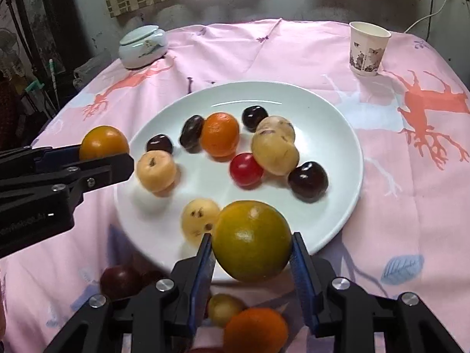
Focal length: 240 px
the greenish-yellow fruit grip opening: 1.4 inches
camera-to-greenish-yellow fruit distance: 3.9 inches
